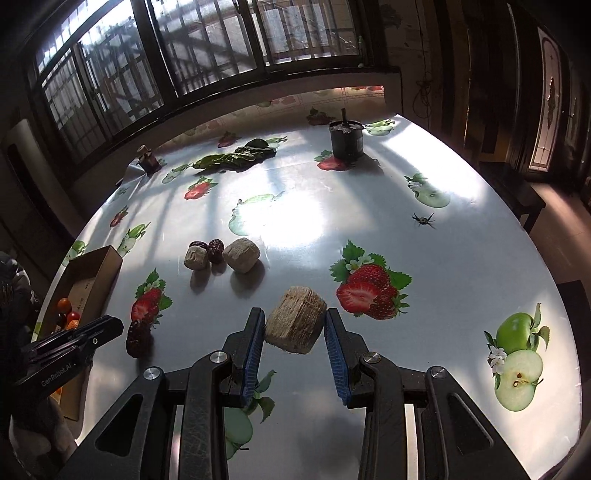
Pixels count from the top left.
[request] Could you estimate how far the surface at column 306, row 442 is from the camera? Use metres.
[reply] 0.126 m
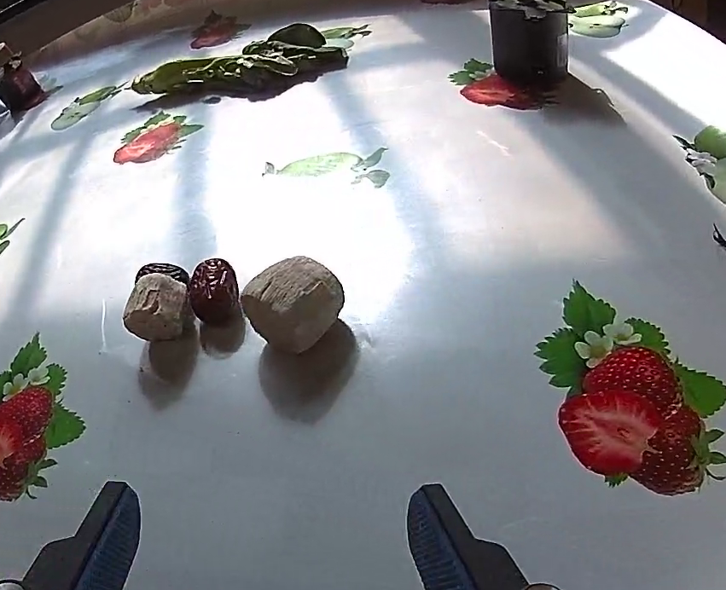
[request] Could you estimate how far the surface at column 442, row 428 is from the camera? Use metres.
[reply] 0.176 m
